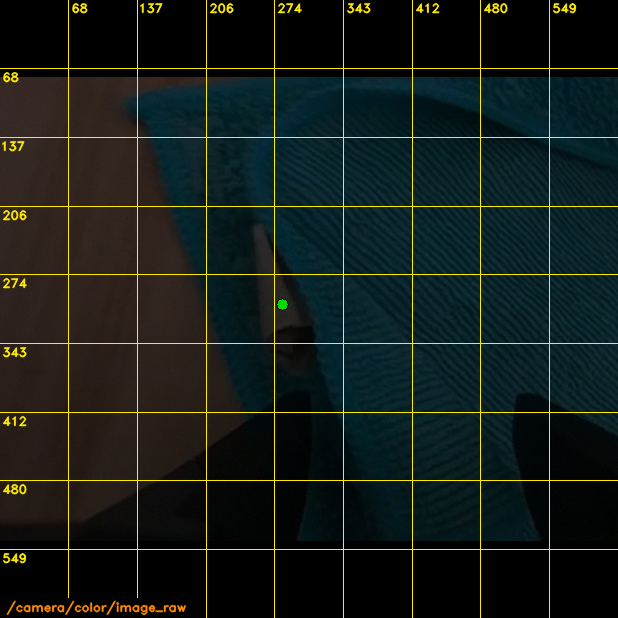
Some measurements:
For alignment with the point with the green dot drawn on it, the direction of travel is left.
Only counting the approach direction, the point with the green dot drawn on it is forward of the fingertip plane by 0.6 in.
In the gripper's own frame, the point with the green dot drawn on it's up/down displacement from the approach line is 0.8 in up.
